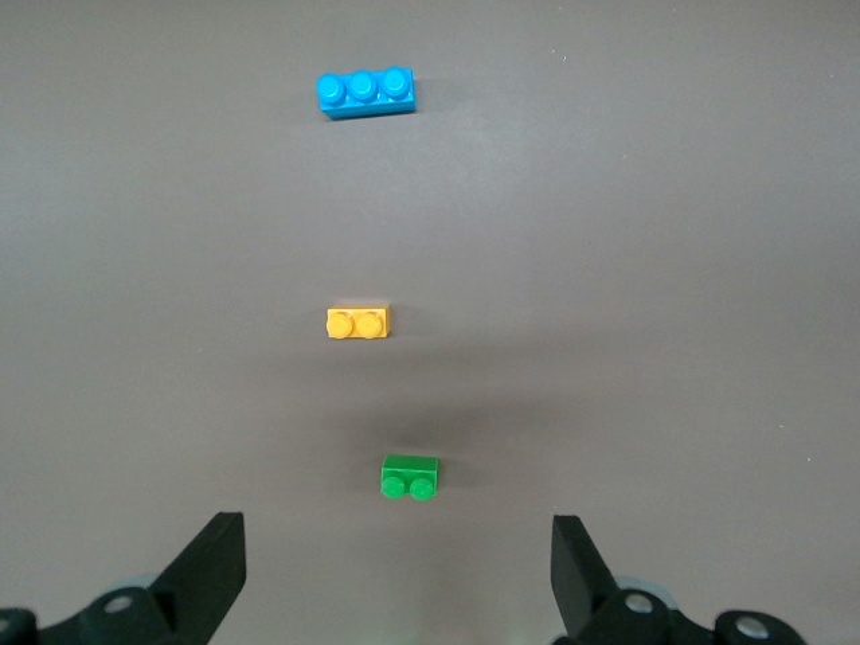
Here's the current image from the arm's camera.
As seen in the photo, from the gripper the yellow block @ column 347, row 321 is off to the left.
The way the green brick @ column 413, row 476 must go, vertically in the frame, to land at the yellow block @ column 347, row 321 is up.
